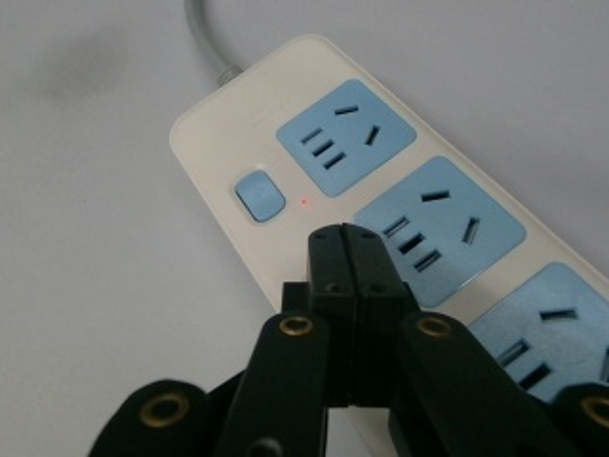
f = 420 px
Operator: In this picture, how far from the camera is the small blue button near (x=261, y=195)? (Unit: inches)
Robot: Estimated at 5.1 inches.
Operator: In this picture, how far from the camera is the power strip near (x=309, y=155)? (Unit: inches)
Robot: Estimated at 5.2 inches.
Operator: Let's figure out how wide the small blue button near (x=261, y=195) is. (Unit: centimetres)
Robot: roughly 1.1 centimetres
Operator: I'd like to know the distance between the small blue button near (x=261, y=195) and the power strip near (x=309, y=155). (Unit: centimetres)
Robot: Roughly 2.0 centimetres in a straight line.
